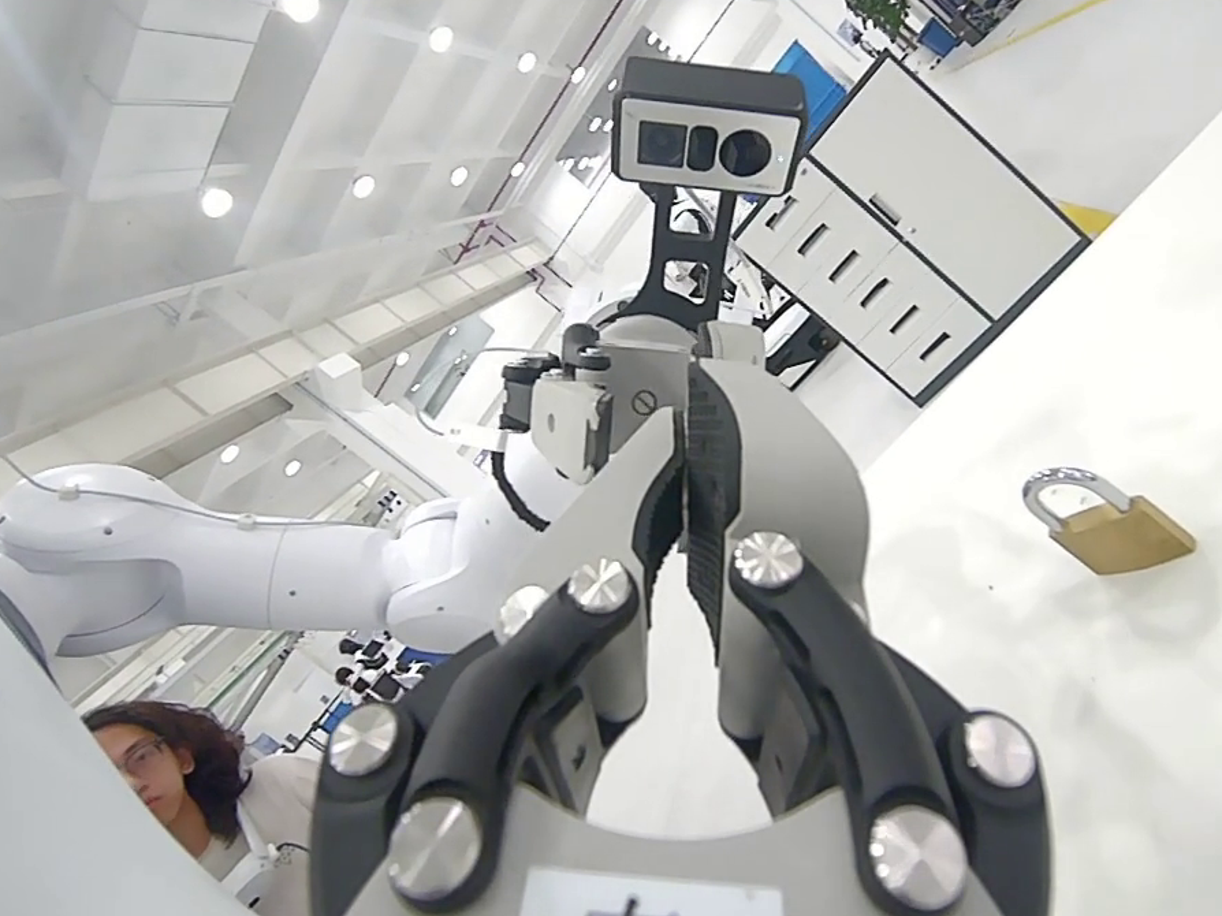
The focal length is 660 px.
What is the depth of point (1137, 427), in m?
0.33
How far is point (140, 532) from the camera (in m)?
0.49
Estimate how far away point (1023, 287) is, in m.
2.06
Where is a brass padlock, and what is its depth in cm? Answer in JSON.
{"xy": [1117, 536], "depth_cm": 26.8}
